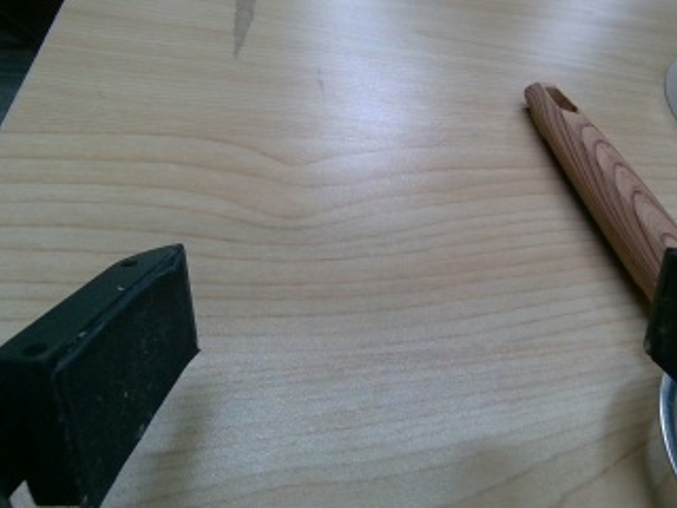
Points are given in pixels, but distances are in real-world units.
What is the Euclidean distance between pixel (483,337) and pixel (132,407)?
Approximately 9.2 centimeters.
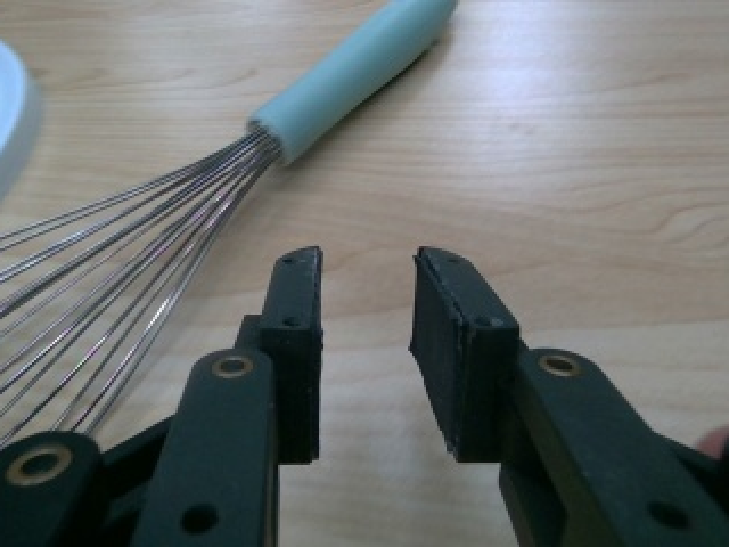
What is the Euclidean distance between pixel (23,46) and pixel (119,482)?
Approximately 29.8 centimeters.
